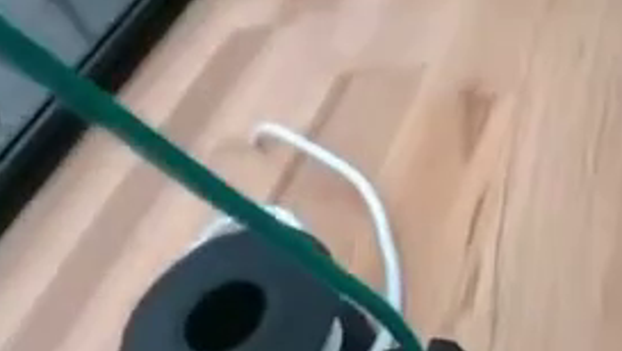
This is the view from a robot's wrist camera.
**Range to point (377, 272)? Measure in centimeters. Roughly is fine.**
roughly 24 cm

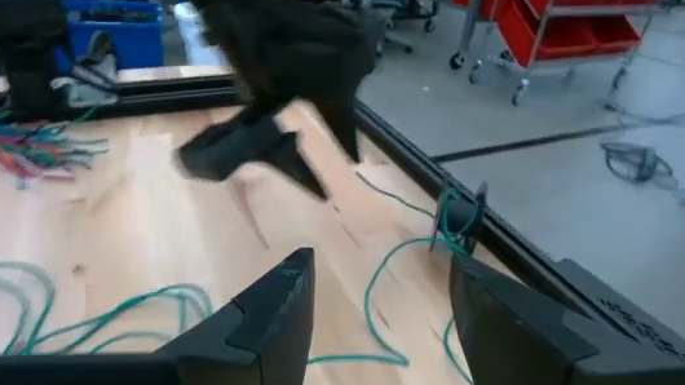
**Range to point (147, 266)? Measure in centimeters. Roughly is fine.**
roughly 32 cm

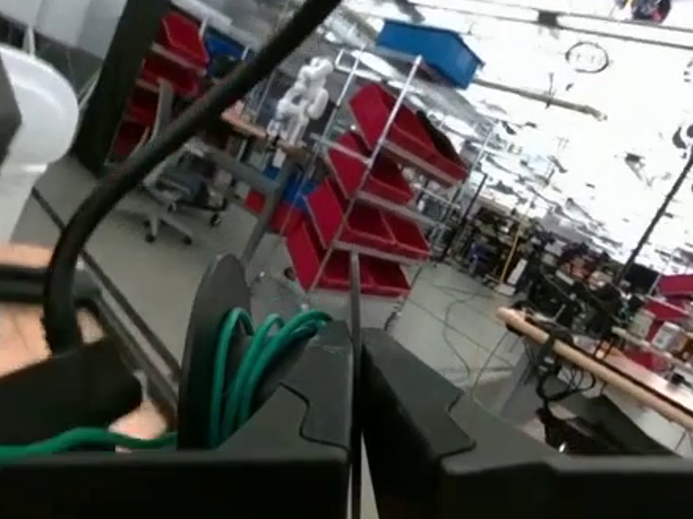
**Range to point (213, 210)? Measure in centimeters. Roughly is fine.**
roughly 439 cm

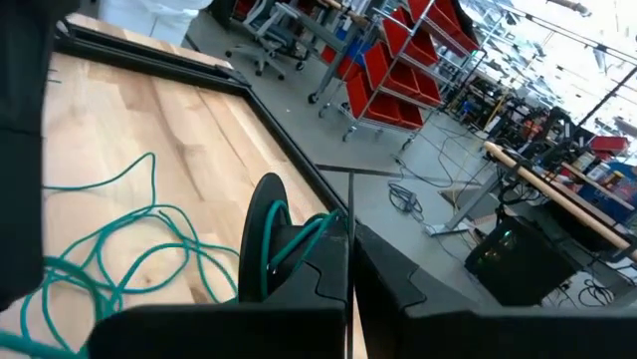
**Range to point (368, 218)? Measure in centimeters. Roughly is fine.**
roughly 215 cm

